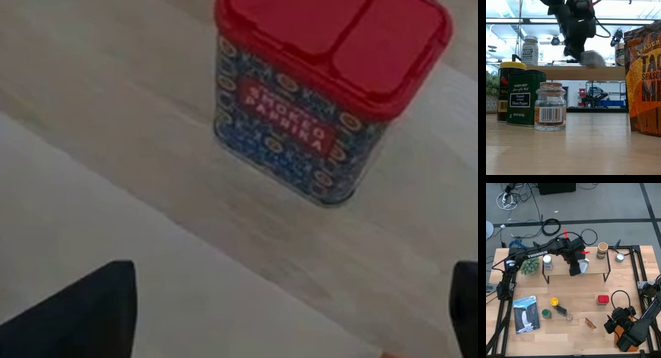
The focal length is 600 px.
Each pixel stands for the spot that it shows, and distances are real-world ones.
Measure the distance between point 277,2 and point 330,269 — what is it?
0.349 ft

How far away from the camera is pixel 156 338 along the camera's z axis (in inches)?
8.70

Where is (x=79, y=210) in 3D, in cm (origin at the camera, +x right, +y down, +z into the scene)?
(-6.3, 1.3, 23.8)

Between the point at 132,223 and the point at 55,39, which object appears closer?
the point at 132,223

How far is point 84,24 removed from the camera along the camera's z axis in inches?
10.74

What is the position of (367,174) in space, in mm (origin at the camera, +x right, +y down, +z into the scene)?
(54, -2, 252)

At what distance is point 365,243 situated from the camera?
0.786ft

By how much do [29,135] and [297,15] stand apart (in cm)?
13.0

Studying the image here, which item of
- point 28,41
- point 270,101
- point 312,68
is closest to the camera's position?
point 312,68

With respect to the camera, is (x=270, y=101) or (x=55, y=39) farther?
(x=55, y=39)

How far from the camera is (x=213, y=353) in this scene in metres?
0.220

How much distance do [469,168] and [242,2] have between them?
13.1cm

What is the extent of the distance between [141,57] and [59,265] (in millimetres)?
99

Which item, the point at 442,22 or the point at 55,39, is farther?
the point at 55,39

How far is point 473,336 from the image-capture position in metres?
0.097

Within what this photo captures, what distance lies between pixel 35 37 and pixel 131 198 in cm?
9.0

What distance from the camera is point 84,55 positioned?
10.50 inches

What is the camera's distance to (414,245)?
240mm

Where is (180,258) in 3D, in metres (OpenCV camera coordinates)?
(-0.023, 0.031, 0.233)

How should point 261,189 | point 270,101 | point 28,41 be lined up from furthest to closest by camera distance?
point 28,41 > point 261,189 > point 270,101

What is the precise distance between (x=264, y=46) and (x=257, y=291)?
0.319 ft

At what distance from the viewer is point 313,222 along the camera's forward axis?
242mm

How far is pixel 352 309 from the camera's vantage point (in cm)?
22.9
